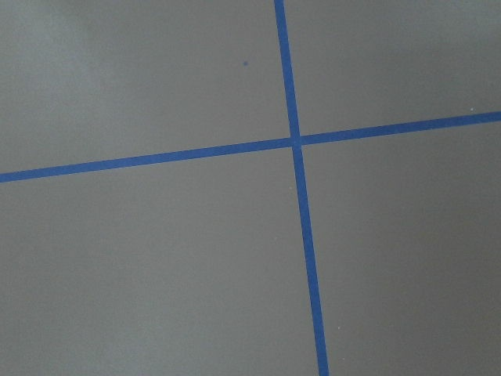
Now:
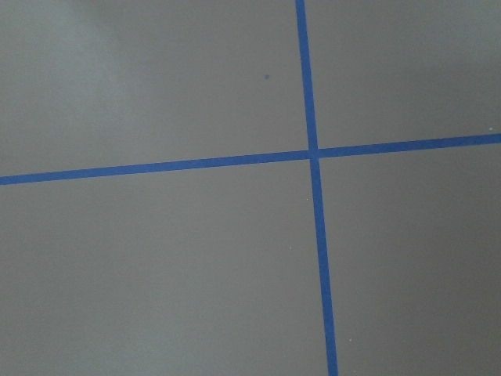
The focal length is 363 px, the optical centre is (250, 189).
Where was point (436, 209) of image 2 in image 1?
[420, 192]
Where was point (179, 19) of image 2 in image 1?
[152, 6]
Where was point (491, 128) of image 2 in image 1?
[471, 109]
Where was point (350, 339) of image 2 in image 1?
[339, 327]
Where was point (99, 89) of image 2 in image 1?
[71, 82]
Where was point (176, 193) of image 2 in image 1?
[156, 187]
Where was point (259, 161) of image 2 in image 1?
[240, 151]
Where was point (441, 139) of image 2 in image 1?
[423, 122]
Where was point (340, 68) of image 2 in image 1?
[319, 53]
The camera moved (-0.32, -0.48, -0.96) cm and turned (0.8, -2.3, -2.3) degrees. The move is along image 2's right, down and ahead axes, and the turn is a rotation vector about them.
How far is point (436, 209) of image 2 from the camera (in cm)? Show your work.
Match in image 1: (420, 192)
Lens distortion: small
With the camera's turn undone = (420, 192) rotated by (-0.8, 2.3, 2.3) degrees = (438, 204)
Shift in y = 204 − 209 = -5 px, too small to triangulate
Depth by eye ≈ 37.7 cm
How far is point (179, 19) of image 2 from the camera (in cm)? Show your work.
Match in image 1: (152, 6)
Lens distortion: small
With the camera's turn undone = (152, 6) rotated by (-0.8, 2.3, 2.3) degrees = (175, 11)
Shift in y = 11 − 19 = -8 px, too small to triangulate
Depth by eye ≈ 43.8 cm
